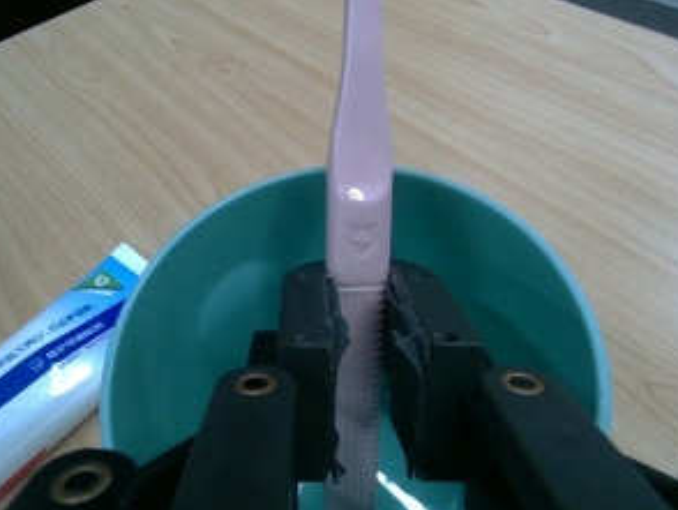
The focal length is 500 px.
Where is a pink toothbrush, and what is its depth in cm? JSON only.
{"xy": [358, 165], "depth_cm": 9.0}
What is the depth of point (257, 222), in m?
0.117
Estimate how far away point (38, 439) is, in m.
0.172
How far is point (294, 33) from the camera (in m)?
0.337
